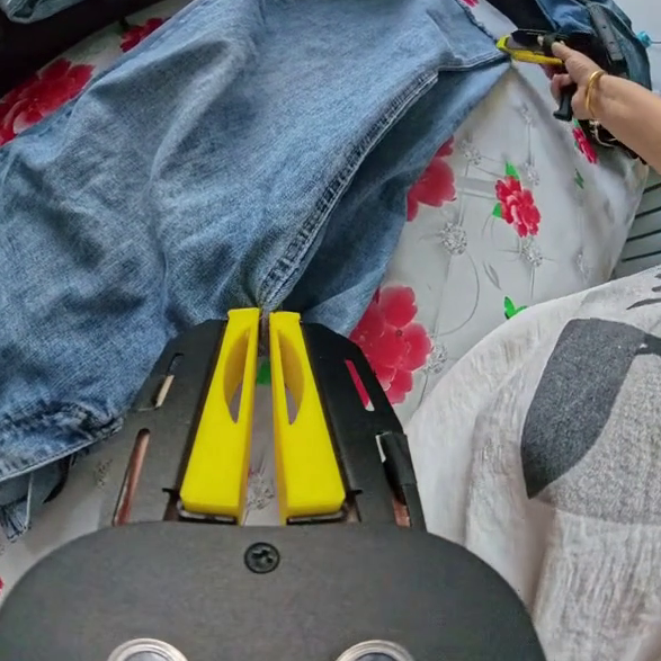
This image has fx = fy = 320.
Between the surface at column 346, row 103 and the bed located at column 503, row 258, how much farther out is the latter? Answer in a sentence.
From the camera, the bed located at column 503, row 258 is more distant than the surface at column 346, row 103 by 7.5 cm.
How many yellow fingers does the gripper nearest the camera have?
It has two yellow fingers.
Which lies at the greater depth: the blue jeans located at column 197, row 144 or the surface at column 483, row 173? Answer in a sentence.
Of the blue jeans located at column 197, row 144 and the surface at column 483, row 173, the camera is farther from the surface at column 483, row 173.
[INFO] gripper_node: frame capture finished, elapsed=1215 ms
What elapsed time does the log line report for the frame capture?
The log line reports an elapsed time of 1215 ms.
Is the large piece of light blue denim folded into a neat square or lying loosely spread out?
It is lying loosely spread out.
How far does the camera sit from the surface at column 86, row 195? Answer in a sentence.
Judging by eye, the surface at column 86, row 195 is 16.8 cm from the camera.
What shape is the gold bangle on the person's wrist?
A round ring
